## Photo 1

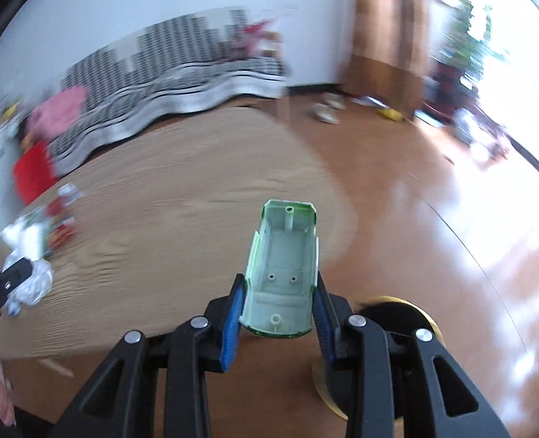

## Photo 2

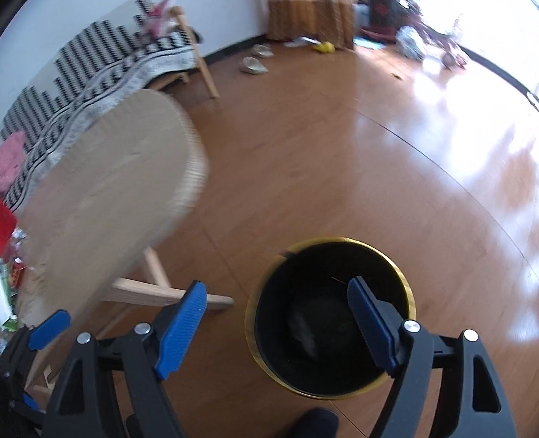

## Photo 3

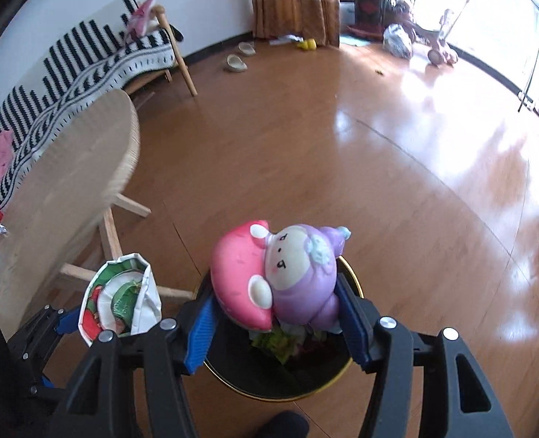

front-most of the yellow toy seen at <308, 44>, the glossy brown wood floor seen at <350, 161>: the glossy brown wood floor
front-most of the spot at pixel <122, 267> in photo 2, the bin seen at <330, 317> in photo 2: the spot at pixel <122, 267> in photo 2
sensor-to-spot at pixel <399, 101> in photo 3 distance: 861 millimetres
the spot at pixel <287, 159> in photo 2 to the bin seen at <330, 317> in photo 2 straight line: 546 millimetres
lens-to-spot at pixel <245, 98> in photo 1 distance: 1036 millimetres
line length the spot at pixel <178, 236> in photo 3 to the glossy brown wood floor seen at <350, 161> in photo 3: 621 millimetres
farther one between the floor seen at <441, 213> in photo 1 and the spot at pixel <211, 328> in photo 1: the floor seen at <441, 213> in photo 1
